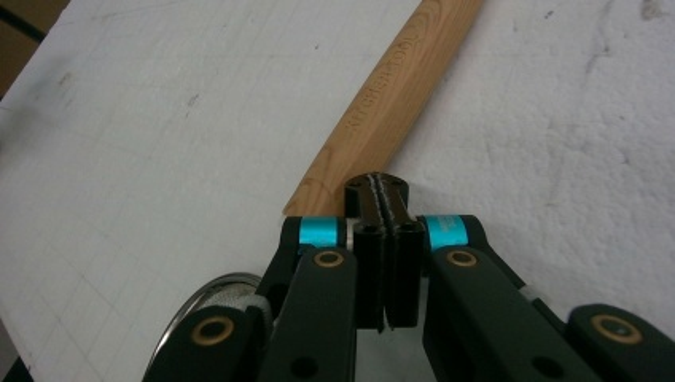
I'd like to know which is nearer the camera: the spot at pixel (121,180) or the spot at pixel (308,29). spot at pixel (308,29)
How far off is the spot at pixel (470,260) from whoever took this picture? [centimetres] 7.0
What's the range from the camera to the spot at pixel (171,280)? [centimetres] 15.0
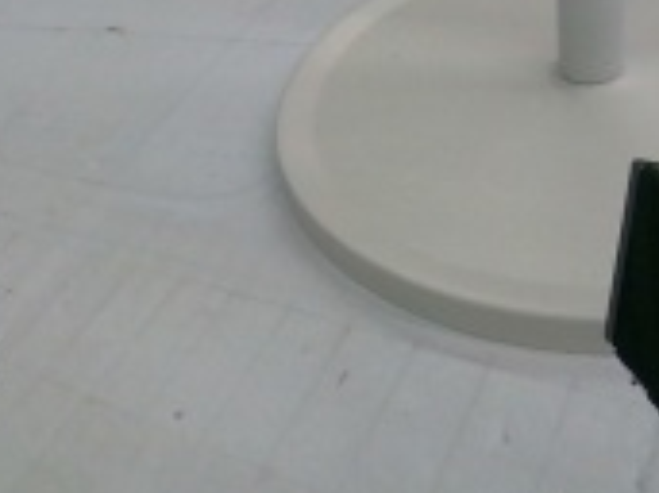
How far off is the spot at pixel (244,394) from whoever took this picture? [centimetres] 22.4
What's the range from the camera to the spot at pixel (75,402)? [centimetres] 23.2
